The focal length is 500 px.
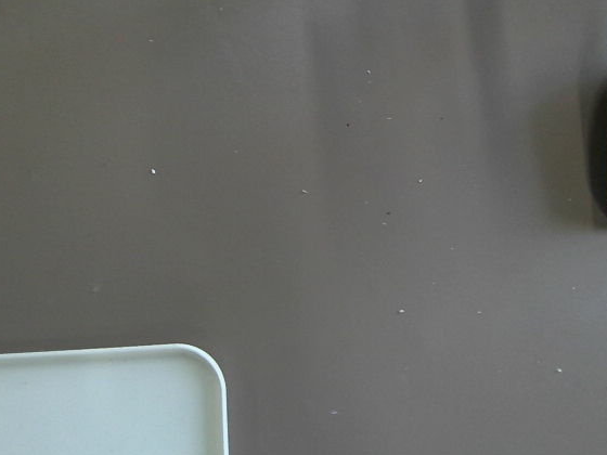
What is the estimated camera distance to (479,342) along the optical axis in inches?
14.14

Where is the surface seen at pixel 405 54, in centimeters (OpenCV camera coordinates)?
(7.8, -13.1, 37.6)

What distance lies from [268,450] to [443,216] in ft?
0.69

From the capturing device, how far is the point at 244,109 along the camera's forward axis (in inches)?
14.84

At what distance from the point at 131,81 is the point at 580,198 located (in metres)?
0.35

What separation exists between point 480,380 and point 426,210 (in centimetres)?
12.6

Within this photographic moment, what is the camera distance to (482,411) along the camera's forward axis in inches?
14.00

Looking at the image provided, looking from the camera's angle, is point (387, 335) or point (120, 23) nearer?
point (387, 335)

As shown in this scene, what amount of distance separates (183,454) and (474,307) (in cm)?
23.1

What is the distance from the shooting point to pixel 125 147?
37.8 cm

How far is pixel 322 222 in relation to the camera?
0.37 m

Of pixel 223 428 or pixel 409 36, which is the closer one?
pixel 223 428

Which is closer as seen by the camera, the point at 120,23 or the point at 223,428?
the point at 223,428

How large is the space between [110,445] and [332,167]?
25.6 centimetres

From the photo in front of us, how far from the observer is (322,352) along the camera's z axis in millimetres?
362

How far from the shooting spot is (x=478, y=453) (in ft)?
1.16

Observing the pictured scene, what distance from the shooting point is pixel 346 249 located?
367 millimetres

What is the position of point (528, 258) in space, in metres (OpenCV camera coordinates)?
(0.162, 0.022, 0.362)

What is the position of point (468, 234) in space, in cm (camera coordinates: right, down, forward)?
(12.0, 0.5, 36.5)

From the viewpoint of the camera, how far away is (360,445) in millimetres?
356

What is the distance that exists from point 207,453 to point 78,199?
0.21 meters
